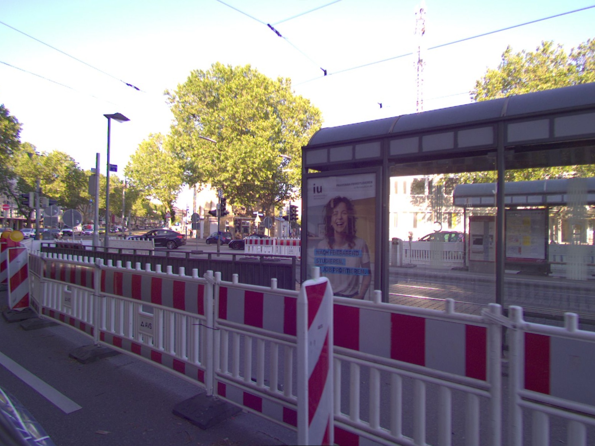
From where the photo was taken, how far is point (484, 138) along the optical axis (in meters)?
4.11

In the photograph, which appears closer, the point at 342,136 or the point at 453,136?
the point at 453,136

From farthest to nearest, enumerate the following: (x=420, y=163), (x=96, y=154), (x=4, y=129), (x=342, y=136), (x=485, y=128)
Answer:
(x=4, y=129), (x=96, y=154), (x=420, y=163), (x=342, y=136), (x=485, y=128)

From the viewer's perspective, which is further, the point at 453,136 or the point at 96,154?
the point at 96,154

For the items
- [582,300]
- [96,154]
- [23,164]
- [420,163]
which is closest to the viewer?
[420,163]

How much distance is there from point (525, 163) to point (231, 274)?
16.3 feet

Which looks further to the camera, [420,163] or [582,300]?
[582,300]

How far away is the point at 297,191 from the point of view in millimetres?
52293

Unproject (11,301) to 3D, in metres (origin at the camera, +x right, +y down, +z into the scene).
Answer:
(-5.87, 1.57, 7.75)

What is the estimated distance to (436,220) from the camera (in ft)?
14.8

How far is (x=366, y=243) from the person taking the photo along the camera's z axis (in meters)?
5.01

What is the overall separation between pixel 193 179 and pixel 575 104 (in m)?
40.2

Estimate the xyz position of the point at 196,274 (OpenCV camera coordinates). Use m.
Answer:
(-1.98, 0.99, 7.36)

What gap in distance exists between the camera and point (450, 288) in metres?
10.1

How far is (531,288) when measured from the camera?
10192 millimetres

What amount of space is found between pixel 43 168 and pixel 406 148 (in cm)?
8410

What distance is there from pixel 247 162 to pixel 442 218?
36.5 meters

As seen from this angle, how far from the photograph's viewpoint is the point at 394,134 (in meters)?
4.80

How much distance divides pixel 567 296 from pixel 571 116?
706 centimetres

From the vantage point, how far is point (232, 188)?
46216 millimetres

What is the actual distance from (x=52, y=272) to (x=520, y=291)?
10.4m

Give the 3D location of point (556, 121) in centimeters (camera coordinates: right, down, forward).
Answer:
(263, -100, 370)

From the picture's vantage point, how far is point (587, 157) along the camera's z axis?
15.9 ft
